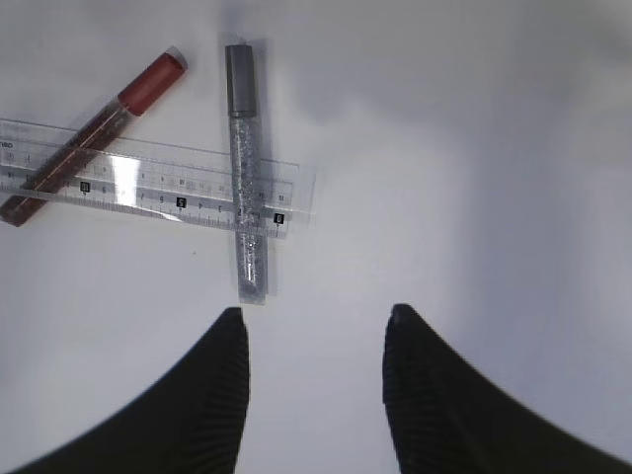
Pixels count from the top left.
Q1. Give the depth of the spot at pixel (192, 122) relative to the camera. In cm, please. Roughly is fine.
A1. 25 centimeters

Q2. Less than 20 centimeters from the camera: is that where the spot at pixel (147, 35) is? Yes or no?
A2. No

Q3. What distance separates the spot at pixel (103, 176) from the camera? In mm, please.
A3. 244 millimeters

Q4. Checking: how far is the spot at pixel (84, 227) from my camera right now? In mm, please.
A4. 268 millimeters

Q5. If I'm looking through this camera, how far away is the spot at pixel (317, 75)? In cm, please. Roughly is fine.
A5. 23 centimeters

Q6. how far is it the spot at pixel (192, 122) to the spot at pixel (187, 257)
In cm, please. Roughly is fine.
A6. 7 centimeters

